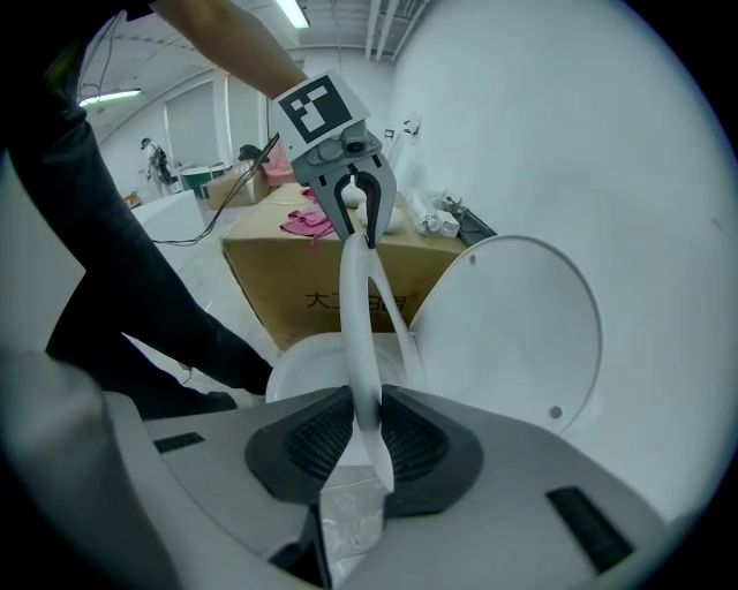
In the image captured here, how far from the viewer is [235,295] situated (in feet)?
3.253

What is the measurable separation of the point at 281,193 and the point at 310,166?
0.592m

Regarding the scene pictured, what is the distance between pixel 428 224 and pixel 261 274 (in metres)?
0.499

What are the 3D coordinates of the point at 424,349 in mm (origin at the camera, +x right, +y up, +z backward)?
(145, -142, -427)

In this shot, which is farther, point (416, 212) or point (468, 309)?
point (416, 212)

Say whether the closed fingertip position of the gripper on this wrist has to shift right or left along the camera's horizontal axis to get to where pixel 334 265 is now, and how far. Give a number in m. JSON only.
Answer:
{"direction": "left", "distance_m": 0.080}

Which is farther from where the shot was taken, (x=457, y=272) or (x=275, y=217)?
(x=275, y=217)

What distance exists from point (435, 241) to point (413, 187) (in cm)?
96.3

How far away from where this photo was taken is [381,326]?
0.636 m

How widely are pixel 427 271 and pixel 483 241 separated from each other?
0.731 feet

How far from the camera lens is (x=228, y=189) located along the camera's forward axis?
1.805 meters

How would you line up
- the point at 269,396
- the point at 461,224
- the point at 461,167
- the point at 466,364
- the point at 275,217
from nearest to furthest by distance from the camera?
the point at 466,364, the point at 269,396, the point at 275,217, the point at 461,224, the point at 461,167

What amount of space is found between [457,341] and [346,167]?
1.162 feet

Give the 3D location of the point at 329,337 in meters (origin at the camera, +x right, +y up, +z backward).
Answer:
(-0.115, -0.123, -0.492)

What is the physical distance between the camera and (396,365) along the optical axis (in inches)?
17.80

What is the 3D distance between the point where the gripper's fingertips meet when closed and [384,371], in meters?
0.380

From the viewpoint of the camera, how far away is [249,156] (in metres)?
1.661

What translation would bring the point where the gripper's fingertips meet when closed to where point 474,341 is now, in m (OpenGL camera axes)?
(0.202, -0.033, -0.180)

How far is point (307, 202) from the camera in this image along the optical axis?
1.835 ft

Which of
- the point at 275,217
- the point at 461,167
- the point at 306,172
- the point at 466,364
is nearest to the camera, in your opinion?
the point at 306,172

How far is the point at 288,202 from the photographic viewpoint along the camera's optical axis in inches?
21.22

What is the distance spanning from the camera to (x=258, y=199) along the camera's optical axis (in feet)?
6.678

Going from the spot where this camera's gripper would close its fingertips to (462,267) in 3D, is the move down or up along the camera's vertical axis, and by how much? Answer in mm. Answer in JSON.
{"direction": "up", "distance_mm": 105}

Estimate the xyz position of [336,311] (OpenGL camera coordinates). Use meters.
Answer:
(-0.109, -0.056, -0.572)

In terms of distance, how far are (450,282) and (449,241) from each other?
20.3cm

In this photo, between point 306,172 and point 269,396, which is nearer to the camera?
point 306,172

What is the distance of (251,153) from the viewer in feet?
5.411
